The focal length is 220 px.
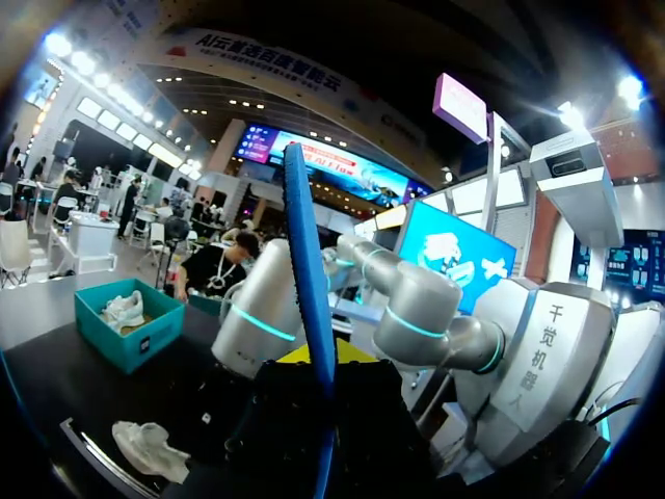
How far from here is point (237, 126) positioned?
635.8 centimetres

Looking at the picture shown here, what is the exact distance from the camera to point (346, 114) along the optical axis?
15.948 feet

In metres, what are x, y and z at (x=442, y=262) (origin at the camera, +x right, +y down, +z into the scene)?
(0.809, 0.057, 1.460)

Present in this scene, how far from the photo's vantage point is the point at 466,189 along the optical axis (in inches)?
119.06

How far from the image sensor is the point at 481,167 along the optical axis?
3.715 m

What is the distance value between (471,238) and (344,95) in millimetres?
5321

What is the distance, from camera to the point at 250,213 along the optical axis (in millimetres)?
6910

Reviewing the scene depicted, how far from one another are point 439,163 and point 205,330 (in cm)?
660.9

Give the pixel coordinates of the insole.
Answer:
[304,260]

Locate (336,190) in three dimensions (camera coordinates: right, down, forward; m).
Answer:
(0.168, -2.059, 6.903)

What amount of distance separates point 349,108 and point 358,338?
5379 millimetres

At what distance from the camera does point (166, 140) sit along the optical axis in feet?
16.085

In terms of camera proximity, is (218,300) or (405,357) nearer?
(405,357)

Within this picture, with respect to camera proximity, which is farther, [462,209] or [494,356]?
[462,209]

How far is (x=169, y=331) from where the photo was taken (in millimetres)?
607

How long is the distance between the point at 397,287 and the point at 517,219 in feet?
9.318

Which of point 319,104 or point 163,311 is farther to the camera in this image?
point 319,104

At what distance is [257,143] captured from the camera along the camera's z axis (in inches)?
258.61
